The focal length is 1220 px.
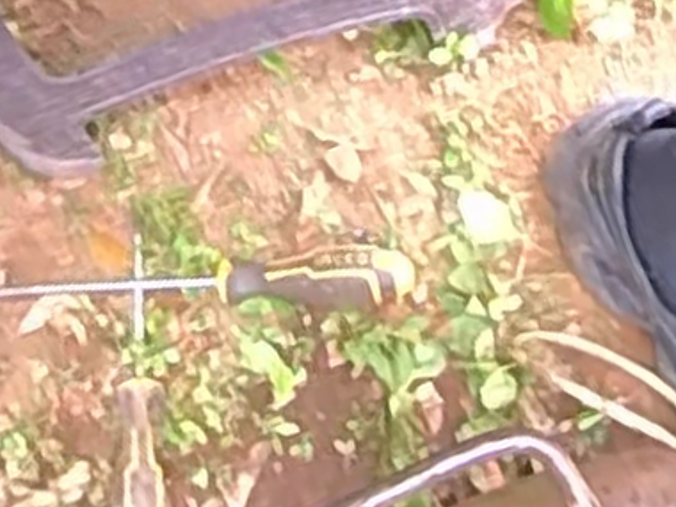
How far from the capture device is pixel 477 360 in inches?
26.69

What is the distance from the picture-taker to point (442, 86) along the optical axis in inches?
28.22

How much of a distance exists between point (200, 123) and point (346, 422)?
19.8 cm

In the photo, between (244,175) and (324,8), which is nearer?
(324,8)

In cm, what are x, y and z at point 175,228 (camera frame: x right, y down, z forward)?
(-9.3, -1.5, 70.8)

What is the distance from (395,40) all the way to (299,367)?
0.200m

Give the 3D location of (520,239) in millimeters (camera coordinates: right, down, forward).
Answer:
(104, -8, 690)

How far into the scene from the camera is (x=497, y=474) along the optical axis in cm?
66.3

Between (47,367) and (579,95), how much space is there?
345mm

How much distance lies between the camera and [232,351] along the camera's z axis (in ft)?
2.303

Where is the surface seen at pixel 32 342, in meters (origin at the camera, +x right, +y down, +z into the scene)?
(-0.174, 0.050, 0.719)

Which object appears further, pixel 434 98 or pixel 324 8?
pixel 434 98

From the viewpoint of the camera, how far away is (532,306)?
0.682m

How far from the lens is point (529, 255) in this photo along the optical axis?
2.262 ft

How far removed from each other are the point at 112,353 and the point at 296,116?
6.77 inches

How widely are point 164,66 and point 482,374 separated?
0.241m

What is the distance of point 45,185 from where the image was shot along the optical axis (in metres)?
0.736

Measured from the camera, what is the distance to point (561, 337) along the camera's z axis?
679mm

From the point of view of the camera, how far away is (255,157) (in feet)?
2.371

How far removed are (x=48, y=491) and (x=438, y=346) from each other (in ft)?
0.753
